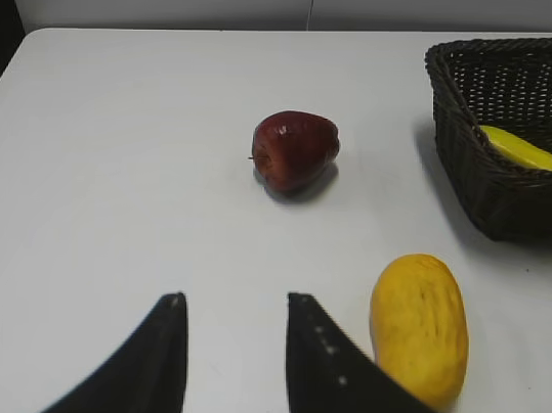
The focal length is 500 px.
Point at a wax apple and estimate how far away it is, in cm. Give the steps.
Pixel: (294, 149)
Endpoints: (264, 119), (320, 175)
Size in the image = √((320 − 264)² + (175 − 119)²) = 79 px
Physical size ≈ 6.7 cm
Distance from the camera = focal length × physical size / size in the image = 500 × 6.7 / 79 = 42.4 cm
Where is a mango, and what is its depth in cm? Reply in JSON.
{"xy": [420, 326], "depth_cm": 30.4}
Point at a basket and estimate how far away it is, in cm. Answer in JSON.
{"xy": [485, 175], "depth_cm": 35.4}
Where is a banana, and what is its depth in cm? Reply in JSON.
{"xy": [517, 147], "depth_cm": 41.6}
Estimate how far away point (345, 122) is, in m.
0.514
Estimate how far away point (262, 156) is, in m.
0.424
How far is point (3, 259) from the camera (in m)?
0.414
